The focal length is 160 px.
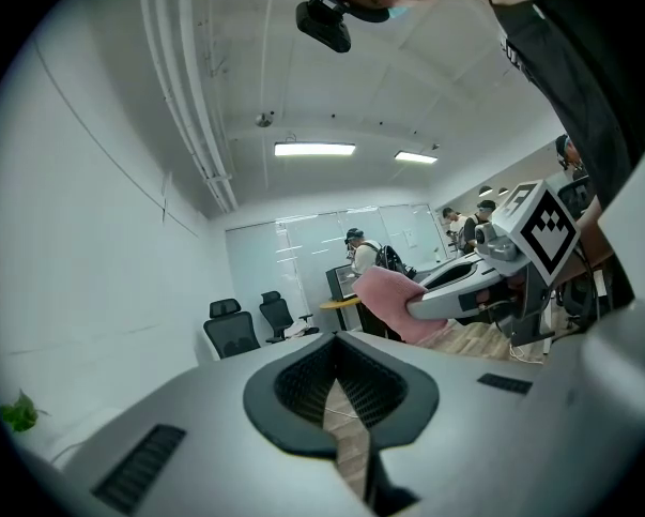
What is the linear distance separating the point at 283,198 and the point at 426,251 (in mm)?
3788

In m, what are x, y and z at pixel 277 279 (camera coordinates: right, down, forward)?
(-0.796, 0.380, 2.809)

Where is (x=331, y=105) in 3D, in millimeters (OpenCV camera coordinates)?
(111, -2605, 2119)

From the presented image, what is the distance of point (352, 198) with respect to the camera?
352.3cm

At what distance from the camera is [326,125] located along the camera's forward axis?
2.391 m

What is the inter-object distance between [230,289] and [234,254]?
61.6cm

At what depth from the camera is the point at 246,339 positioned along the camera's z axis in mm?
1607

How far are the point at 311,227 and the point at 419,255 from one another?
9.335ft

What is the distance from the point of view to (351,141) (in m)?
2.843

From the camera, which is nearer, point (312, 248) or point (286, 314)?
point (286, 314)

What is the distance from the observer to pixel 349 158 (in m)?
3.380

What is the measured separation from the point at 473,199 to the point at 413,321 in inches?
226.36

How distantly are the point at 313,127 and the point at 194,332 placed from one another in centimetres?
339.6

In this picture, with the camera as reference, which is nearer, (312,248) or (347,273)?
(347,273)

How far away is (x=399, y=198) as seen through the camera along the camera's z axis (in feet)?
12.998

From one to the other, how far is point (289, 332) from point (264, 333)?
70.2 cm

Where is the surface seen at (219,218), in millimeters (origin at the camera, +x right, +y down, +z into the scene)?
(-1904, -723, 2688)

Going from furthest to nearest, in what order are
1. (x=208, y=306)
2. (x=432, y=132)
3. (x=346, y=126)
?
1. (x=432, y=132)
2. (x=346, y=126)
3. (x=208, y=306)

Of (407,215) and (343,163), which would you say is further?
(407,215)

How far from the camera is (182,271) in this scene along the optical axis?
148.7 cm

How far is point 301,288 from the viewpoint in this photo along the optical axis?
287.6 centimetres

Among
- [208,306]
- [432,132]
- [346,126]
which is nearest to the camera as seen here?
[208,306]

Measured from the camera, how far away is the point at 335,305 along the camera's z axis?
83.13 inches
